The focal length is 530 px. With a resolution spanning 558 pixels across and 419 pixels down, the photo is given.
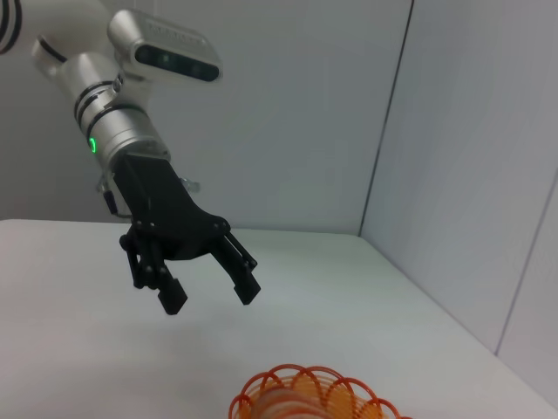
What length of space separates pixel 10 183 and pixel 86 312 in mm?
356

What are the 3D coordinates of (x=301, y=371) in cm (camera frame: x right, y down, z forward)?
(1.4, 13.6, 44.9)

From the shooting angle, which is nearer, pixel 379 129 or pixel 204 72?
pixel 204 72

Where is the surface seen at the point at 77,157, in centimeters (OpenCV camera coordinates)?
(-32.1, -8.2, 82.3)

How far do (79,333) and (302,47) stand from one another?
1.680 feet

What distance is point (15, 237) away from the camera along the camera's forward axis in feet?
2.338

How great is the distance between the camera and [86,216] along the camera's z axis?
85.8 cm

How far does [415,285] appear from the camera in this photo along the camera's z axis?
0.769 m

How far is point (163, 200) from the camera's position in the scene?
400 millimetres

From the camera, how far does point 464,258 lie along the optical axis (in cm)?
66.8

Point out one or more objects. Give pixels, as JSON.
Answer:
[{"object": "basket", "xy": [305, 393]}]

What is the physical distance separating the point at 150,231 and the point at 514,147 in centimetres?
41.8

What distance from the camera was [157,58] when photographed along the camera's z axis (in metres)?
0.431

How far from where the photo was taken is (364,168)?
2.957 ft

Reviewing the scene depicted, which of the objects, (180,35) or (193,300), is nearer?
(180,35)

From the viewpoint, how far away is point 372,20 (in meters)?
0.808

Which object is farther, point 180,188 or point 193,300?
point 193,300

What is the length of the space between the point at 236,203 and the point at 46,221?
11.27 inches
